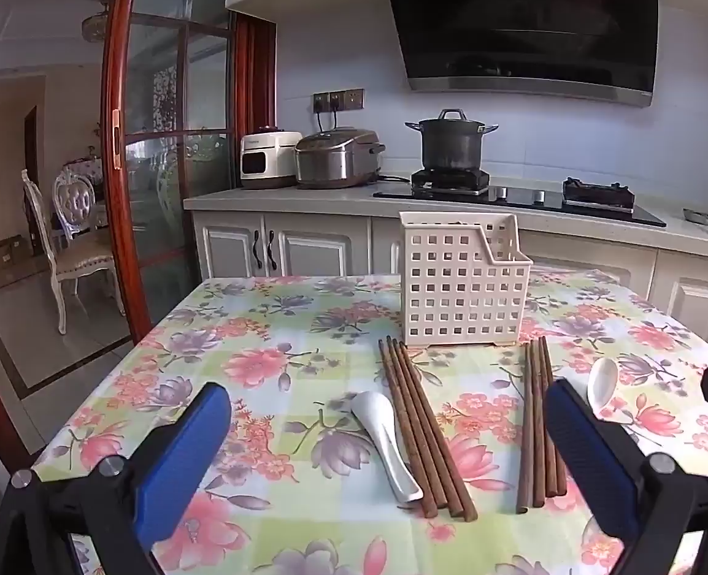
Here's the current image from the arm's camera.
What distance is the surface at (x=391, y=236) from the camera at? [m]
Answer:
about 0.992 metres
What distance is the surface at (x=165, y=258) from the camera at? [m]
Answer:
about 1.484 metres
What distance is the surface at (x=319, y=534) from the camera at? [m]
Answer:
about 0.213 metres
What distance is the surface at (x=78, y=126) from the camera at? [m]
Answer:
about 2.996 metres
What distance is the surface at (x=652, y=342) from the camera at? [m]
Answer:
about 0.398 metres
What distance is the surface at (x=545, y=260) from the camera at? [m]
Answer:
about 0.815 metres
